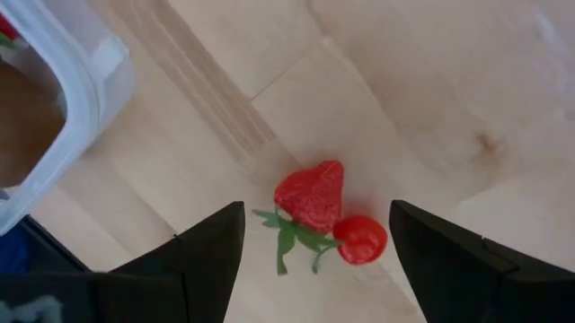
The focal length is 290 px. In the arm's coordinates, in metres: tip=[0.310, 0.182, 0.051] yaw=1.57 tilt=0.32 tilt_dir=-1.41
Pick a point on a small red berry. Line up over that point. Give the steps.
Small red berry: pixel (360, 238)
Spot straight below the gripper: (332, 182)
Offset right in the picture: about 0.015 m
Offset up in the picture: about -0.030 m
Picture right, in the arm's axes = (cos(yaw), sin(yaw)) = (cos(1.57), sin(1.57)) = (0.001, 1.000)
Picture up, in the arm's axes = (-sin(yaw), cos(yaw)) = (-1.000, 0.001)
Move = offset right * picture right + offset up * picture up = 0.015 * (0.001, 1.000) + (-0.030) * (-1.000, 0.001) = (0.030, 0.015) m
Target = tip + move = (0.310, 0.182) + (0.030, 0.015) = (0.340, 0.197) m
Length of the move = sqrt(0.030^2 + 0.015^2) = 0.034 m
Lined up to begin with (within 0.02 m)? 0.034 >= 0.02, so no
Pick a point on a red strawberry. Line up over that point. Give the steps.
Red strawberry: pixel (311, 195)
Spot straight below the gripper: (332, 182)
Offset right in the picture: about -0.008 m
Offset up in the picture: about -0.004 m
Picture right, in the arm's axes = (cos(yaw), sin(yaw)) = (cos(1.57), sin(1.57)) = (0.001, 1.000)
Picture up, in the arm's axes = (-sin(yaw), cos(yaw)) = (-1.000, 0.001)
Move = offset right * picture right + offset up * picture up = -0.008 * (0.001, 1.000) + (-0.004) * (-1.000, 0.001) = (0.004, -0.008) m
Target = tip + move = (0.310, 0.182) + (0.004, -0.008) = (0.314, 0.174) m
Length of the move = sqrt(0.004^2 + (-0.008)^2) = 0.009 m
Lined up to begin with (within 0.02 m)? 0.009 < 0.02, so yes
